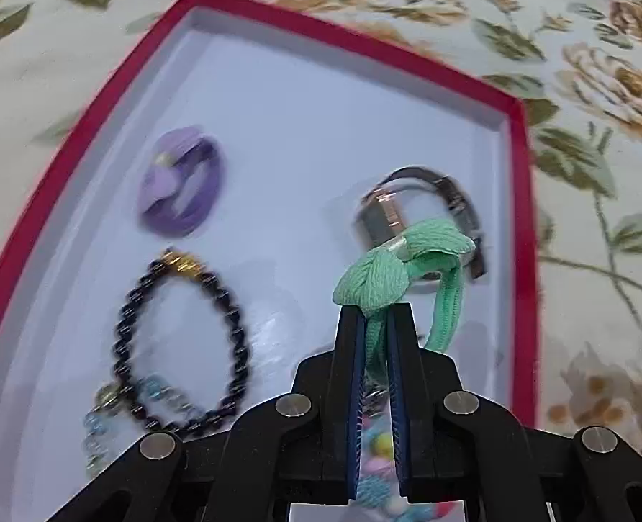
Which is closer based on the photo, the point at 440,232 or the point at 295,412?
the point at 295,412

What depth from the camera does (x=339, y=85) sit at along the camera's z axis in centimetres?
24.3

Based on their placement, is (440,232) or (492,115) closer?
(440,232)

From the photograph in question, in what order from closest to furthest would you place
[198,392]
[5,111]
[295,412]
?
[295,412]
[198,392]
[5,111]

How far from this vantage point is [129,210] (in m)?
0.187

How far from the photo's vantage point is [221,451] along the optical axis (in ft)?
0.255

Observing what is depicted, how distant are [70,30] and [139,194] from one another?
0.162 metres

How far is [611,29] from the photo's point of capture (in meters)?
0.345

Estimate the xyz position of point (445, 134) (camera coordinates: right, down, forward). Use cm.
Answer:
(7.2, -7.4, 24.5)

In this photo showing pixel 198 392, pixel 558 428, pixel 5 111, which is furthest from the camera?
pixel 5 111

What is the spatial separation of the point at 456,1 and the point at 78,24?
0.971 feet

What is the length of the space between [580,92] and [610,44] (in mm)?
117

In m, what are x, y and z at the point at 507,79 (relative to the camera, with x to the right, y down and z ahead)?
(0.134, -0.130, 0.282)

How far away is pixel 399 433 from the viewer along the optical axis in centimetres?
8.0

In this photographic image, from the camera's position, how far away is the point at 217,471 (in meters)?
0.068

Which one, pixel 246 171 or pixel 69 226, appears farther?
pixel 246 171

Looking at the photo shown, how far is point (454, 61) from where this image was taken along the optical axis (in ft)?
0.918

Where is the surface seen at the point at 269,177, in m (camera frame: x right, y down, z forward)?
(-0.025, -0.040, 0.210)

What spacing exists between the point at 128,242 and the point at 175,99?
0.276 feet

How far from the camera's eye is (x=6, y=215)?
18.6 centimetres

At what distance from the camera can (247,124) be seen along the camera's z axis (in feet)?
0.719

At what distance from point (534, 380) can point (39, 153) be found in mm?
265

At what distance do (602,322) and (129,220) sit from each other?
251mm
